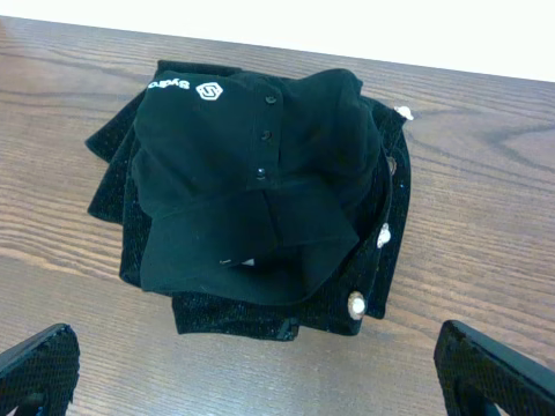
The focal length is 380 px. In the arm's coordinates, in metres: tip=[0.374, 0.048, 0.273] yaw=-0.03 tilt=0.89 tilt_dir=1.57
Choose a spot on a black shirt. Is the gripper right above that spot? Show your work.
Black shirt: at (246, 186)
Going straight down, the gripper lands at: (255, 371)
Error right in the picture ~ -0.008 m
Error up in the picture ~ 0.150 m
Picture right, in the arm's axes = (cos(yaw), sin(yaw)) = (cos(-0.03), sin(-0.03)) = (1.000, -0.030)
Picture up, in the arm's axes = (-sin(yaw), cos(yaw)) = (0.030, 1.000)
Move = error right * picture right + error up * picture up = -0.008 * (1.000, -0.030) + 0.150 * (0.030, 1.000) = (-0.004, 0.150) m
Goal = tip + move = (0.374, 0.048) + (-0.004, 0.150) = (0.370, 0.198) m
Length of the move = sqrt((-0.004)**2 + 0.150**2) = 0.150 m
Lined up (within 0.02 m)? 0.150 >= 0.02, so no
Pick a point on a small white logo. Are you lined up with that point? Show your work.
Small white logo: at (209, 95)
Going straight down, the gripper lands at: (255, 371)
Error right in the picture ~ -0.044 m
Error up in the picture ~ 0.234 m
Picture right, in the arm's axes = (cos(yaw), sin(yaw)) = (cos(-0.03), sin(-0.03)) = (1.000, -0.030)
Picture up, in the arm's axes = (-sin(yaw), cos(yaw)) = (0.030, 1.000)
Move = error right * picture right + error up * picture up = -0.044 * (1.000, -0.030) + 0.234 * (0.030, 1.000) = (-0.037, 0.235) m
Goal = tip + move = (0.374, 0.048) + (-0.037, 0.235) = (0.337, 0.283) m
Length of the move = sqrt((-0.037)**2 + 0.235**2) = 0.238 m
Lined up (within 0.02 m)? 0.238 >= 0.02, so no
